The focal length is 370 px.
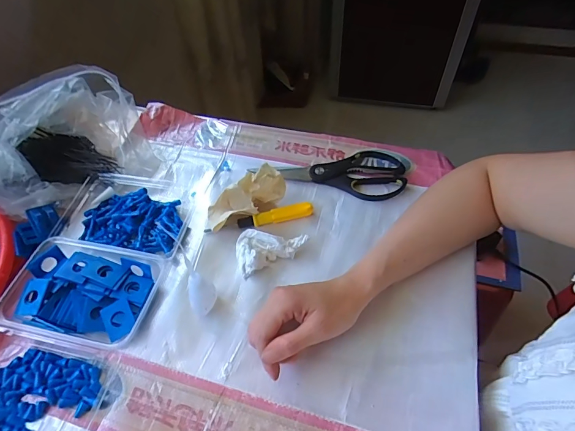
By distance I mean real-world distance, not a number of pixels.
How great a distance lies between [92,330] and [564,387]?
1.466 ft

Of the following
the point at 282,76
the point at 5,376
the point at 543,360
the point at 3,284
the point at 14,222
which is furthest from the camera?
the point at 282,76

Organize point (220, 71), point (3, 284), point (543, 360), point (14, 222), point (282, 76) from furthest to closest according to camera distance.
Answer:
point (282, 76), point (220, 71), point (14, 222), point (3, 284), point (543, 360)

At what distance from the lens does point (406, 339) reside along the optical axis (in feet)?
1.310

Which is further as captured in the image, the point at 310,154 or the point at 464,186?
the point at 310,154

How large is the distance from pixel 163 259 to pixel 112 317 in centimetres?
8.3

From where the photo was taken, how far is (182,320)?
419 millimetres

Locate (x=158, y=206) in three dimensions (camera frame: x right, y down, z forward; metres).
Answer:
(-0.181, -0.013, 0.515)

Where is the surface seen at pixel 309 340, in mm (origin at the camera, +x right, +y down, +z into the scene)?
(21, 116, 345)

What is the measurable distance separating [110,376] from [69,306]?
95 millimetres

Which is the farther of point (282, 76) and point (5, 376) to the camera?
point (282, 76)

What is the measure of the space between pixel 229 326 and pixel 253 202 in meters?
0.168

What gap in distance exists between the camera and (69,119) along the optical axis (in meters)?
0.577

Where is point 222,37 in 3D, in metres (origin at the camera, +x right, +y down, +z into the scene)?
(-0.263, -0.721, 1.489)

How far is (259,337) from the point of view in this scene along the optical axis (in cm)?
34.5

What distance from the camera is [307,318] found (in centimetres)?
35.8

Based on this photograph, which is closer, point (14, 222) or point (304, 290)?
point (304, 290)

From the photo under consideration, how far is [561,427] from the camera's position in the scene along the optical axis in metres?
0.293

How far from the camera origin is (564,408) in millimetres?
293

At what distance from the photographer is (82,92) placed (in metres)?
0.557

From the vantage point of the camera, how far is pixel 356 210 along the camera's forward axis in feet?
1.669

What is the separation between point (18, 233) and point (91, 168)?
12.9 cm

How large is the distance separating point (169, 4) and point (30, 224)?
1.077 metres
